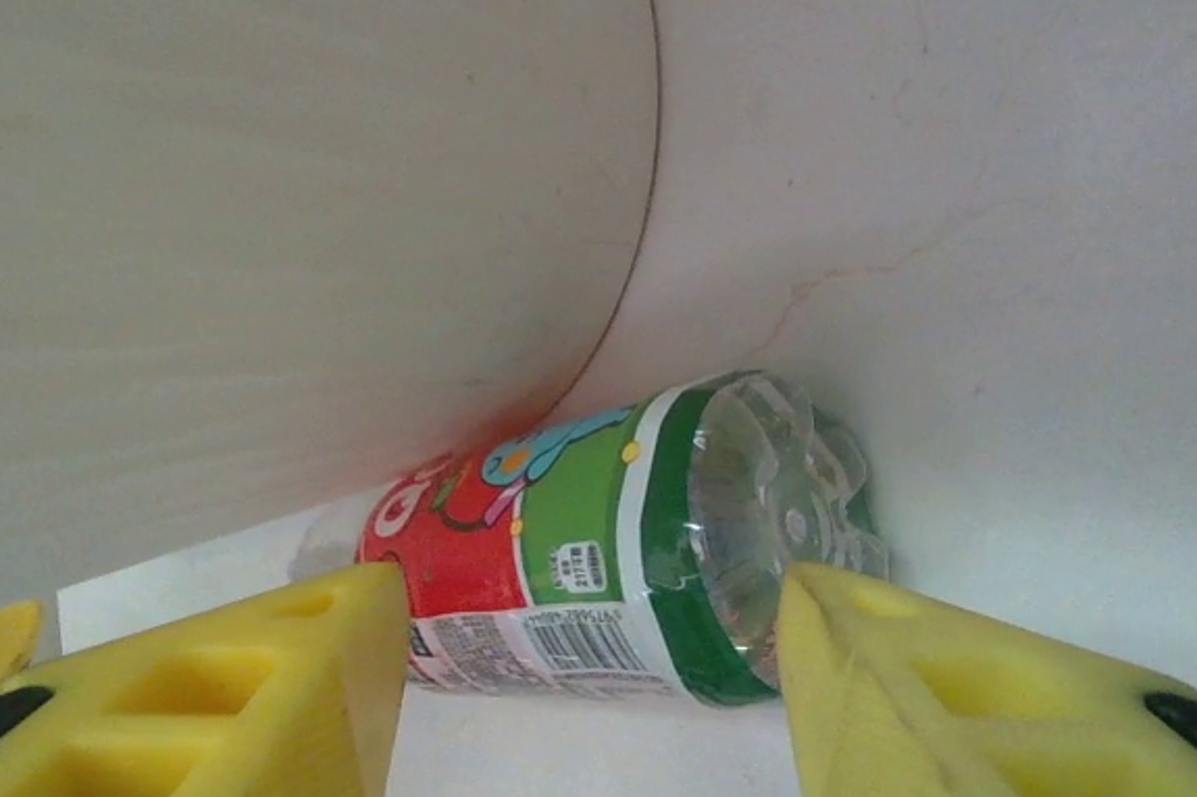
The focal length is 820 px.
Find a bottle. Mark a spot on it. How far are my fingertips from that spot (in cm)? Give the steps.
Where the fingertips would meet: pixel (594, 604), depth ≈ 9.4 cm
Bottle: pixel (602, 556), depth ≈ 14.2 cm
Ahead = object depth - fingertip depth = 14.2 - 9.4 = 4.8 cm
Right of the fingertips ≈ 0.2 cm
Down from the fingertips ≈ 0.9 cm
Total distance = √(ahead² + right² + down²) = √(4.8² + 0.2² + 0.9²) = 4.9 cm
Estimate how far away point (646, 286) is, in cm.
21.0
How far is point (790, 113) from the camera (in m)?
0.18
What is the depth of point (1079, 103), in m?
0.14
